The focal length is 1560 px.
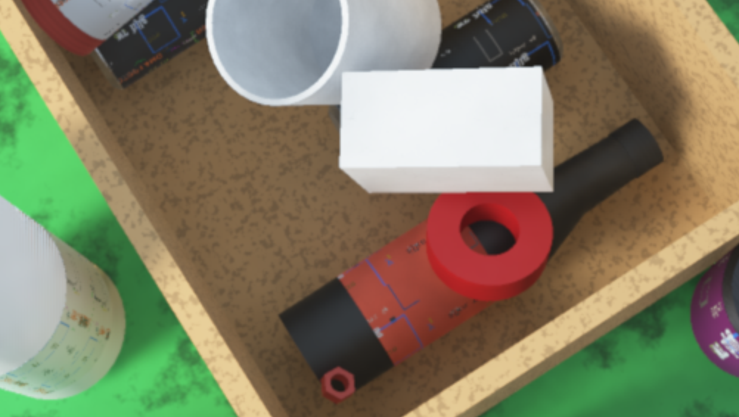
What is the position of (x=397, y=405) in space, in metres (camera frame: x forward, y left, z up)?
(0.908, -0.016, -0.114)

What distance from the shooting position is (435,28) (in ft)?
2.812

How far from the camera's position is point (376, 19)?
797 mm

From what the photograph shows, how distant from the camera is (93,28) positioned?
840 millimetres

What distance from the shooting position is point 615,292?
748mm

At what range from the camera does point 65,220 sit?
93.9 centimetres

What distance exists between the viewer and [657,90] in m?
0.889

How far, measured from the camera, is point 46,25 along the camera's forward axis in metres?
0.834

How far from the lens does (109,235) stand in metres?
0.936

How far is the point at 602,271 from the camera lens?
918 millimetres
